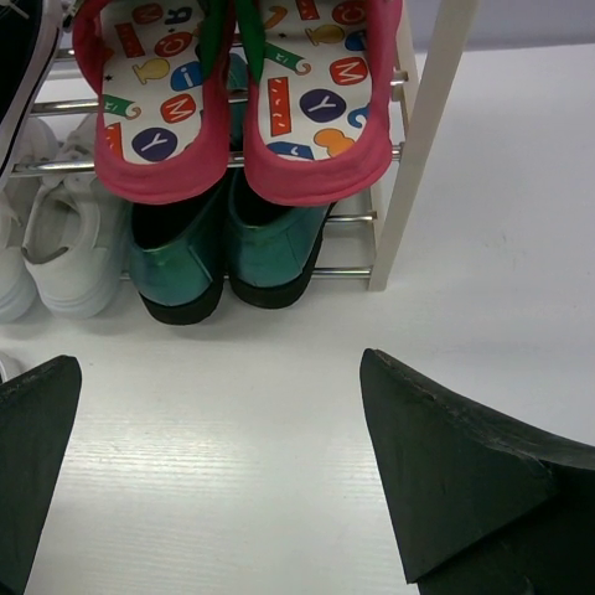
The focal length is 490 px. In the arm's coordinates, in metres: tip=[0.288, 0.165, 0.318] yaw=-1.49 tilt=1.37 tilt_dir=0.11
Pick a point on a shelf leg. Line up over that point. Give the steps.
Shelf leg: pixel (422, 112)
Spot straight below the gripper: (285, 490)
Error right in the image ≈ 0.101 m
Error up in the image ≈ 0.163 m
Image right, in the arm's axes = (cos(yaw), sin(yaw)) = (cos(-1.49), sin(-1.49)) = (0.081, -0.997)
Image up, in the arm's axes = (-sin(yaw), cos(yaw)) = (0.997, 0.081)
Move = error right × image right + error up × image up = 0.101 × (0.081, -0.997) + 0.163 × (0.997, 0.081) = (0.171, -0.087) m
New position = tip + move = (0.288, 0.165) + (0.171, -0.087) = (0.459, 0.078) m
Length of the move = √(0.171² + (-0.087)²) = 0.192 m
Lined up to begin with (within 0.02 m)? 0.192 ≥ 0.02, so no
